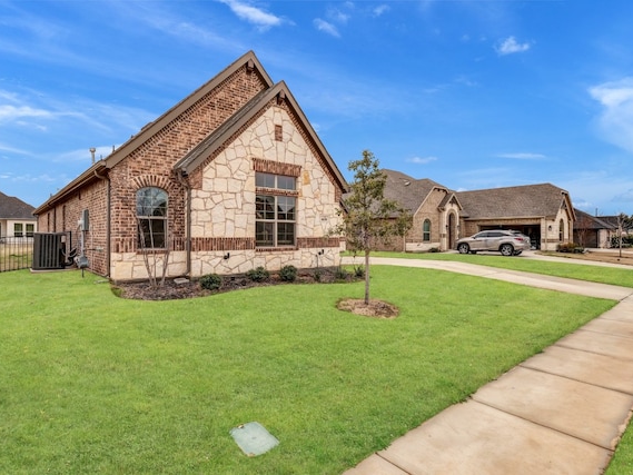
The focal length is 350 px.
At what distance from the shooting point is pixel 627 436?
3.70 meters

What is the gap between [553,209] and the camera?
34427 mm

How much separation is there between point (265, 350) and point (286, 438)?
7.65ft

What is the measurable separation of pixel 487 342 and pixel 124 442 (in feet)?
19.6

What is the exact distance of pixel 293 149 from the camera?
13.3 metres

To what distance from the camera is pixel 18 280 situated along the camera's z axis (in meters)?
10.8

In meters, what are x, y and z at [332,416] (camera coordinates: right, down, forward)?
(0.16, 1.95, 3.85)

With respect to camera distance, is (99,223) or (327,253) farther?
(327,253)

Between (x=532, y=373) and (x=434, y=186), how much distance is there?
90.6 ft

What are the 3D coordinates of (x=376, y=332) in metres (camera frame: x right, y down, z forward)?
(1.14, 1.81, 6.82)

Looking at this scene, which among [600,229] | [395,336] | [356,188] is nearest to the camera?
[395,336]

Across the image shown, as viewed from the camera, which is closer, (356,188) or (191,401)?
(191,401)

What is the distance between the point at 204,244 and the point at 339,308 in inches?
200

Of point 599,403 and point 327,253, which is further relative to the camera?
point 327,253

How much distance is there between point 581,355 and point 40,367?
333 inches

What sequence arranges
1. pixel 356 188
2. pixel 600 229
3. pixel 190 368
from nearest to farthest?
pixel 190 368
pixel 356 188
pixel 600 229

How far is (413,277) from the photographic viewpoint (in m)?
13.2

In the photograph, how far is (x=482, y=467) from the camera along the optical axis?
316 centimetres

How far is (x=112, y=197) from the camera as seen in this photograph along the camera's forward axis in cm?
1026

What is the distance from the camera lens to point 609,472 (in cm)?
312

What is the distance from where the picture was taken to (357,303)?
9016 mm

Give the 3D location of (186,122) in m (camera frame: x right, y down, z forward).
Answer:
(-4.43, -3.89, 11.77)

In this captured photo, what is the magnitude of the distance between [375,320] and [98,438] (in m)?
5.42
